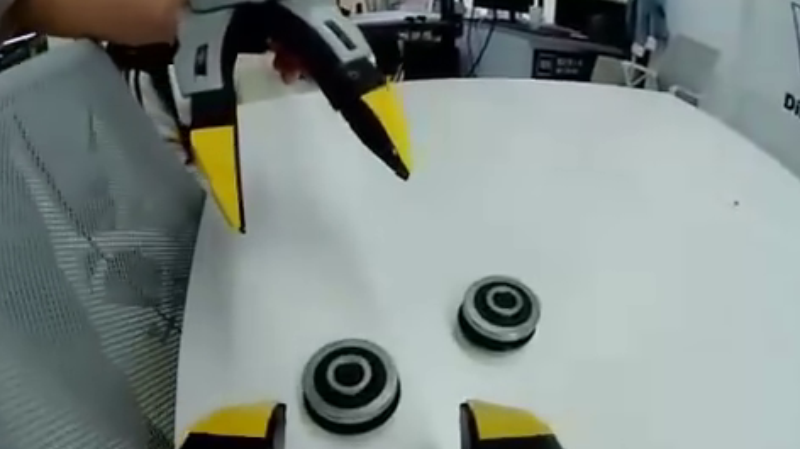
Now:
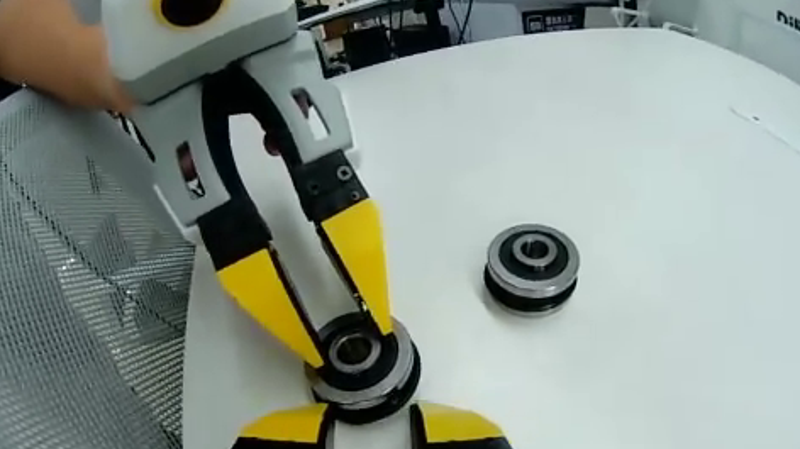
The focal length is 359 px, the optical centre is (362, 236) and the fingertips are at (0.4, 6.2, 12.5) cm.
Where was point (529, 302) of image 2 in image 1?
[492, 343]
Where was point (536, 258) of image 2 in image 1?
[504, 307]
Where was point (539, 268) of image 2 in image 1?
[506, 316]
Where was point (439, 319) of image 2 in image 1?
[415, 345]
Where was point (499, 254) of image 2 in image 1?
[474, 298]
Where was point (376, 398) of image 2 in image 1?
[360, 417]
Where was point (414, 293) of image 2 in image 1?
[396, 319]
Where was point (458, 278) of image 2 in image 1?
[435, 311]
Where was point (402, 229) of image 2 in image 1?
[392, 257]
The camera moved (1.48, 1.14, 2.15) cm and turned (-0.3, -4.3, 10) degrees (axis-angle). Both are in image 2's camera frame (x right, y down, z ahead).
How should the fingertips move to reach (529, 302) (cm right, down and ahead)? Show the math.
In image 1: (492, 343)
Lens distortion: too large to triangulate
Depth by eye ≈ 13.1 cm
Right of the camera ≈ 6.7 cm
Down from the camera ≈ 2.7 cm
From the fingertips = (right, down, depth) − fingertips = (6.7, 2.7, 13.1) − (0.4, 6.2, 12.5) = (6.3, -3.5, 0.6) cm
Is that point where the fingertips would close? no
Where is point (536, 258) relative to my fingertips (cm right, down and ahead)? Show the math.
In image 1: (504, 307)
Lens distortion: too large to triangulate
Depth by eye ≈ 14.2 cm
Right of the camera ≈ 7.5 cm
Down from the camera ≈ 1.0 cm
From the fingertips = (right, down, depth) − fingertips = (7.5, 1.0, 14.2) − (0.4, 6.2, 12.5) = (7.1, -5.2, 1.7) cm
Is that point where the fingertips would close? no
